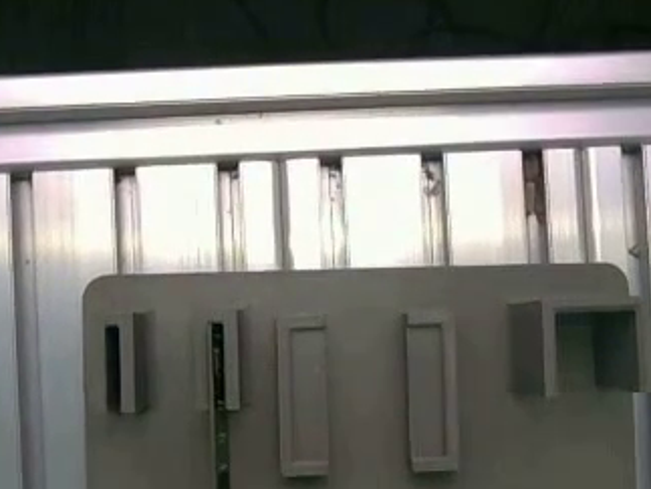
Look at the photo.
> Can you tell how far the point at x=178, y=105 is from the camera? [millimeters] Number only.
314
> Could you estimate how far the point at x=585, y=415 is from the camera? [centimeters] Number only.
29.9
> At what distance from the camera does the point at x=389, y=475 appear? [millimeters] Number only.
293
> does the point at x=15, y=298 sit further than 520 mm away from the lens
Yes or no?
no
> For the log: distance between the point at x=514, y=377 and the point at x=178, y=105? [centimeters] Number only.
16.6
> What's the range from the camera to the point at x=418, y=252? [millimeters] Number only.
311
